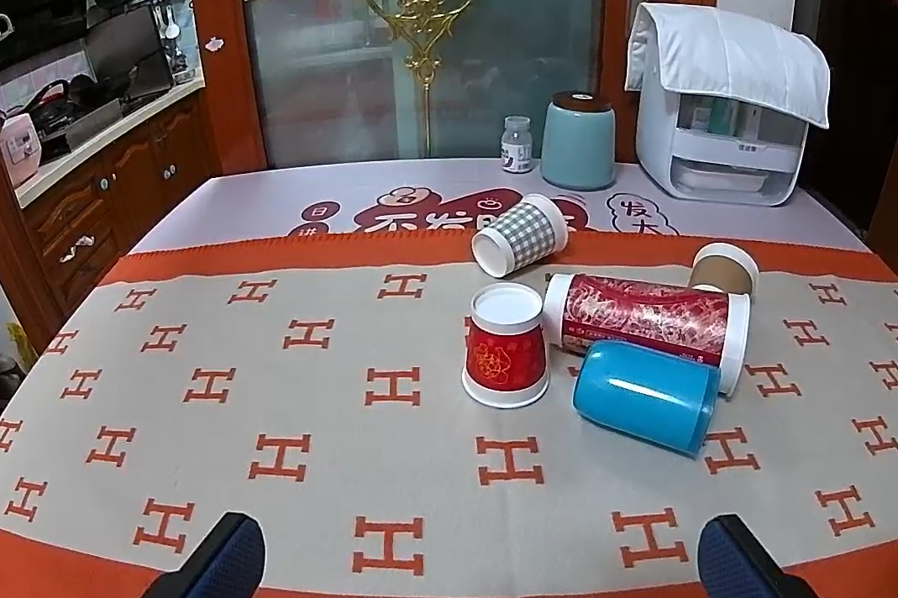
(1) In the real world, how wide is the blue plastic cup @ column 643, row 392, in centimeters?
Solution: About 6.5 cm.
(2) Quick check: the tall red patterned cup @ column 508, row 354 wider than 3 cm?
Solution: Yes.
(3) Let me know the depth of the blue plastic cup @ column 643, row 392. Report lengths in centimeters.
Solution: About 35.2 cm.
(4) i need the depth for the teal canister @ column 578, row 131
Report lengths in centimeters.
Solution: About 66.9 cm.
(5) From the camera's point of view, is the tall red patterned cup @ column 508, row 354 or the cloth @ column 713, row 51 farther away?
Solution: The cloth.
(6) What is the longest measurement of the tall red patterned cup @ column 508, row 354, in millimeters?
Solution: About 97 mm.
